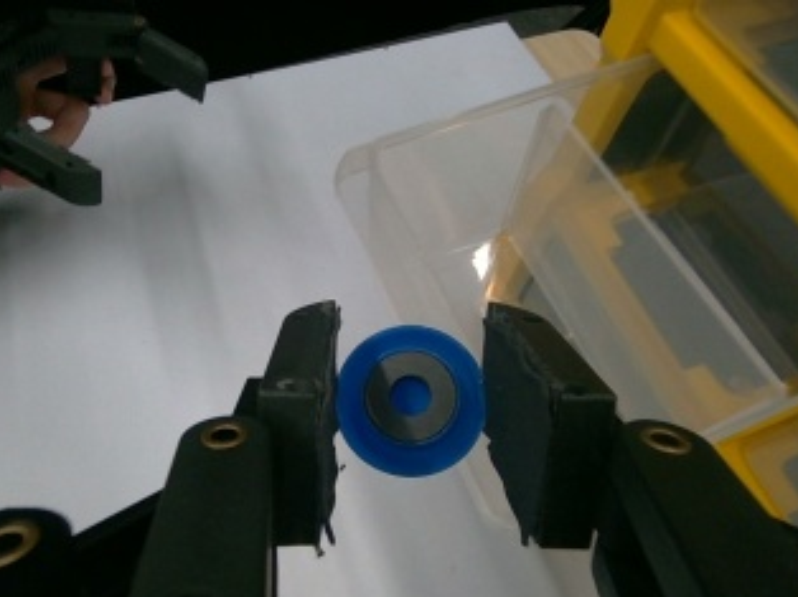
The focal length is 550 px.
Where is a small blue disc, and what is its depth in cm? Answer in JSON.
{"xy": [410, 379], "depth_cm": 9.1}
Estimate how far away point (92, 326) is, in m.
0.355
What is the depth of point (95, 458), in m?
0.315
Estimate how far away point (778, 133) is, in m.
0.153
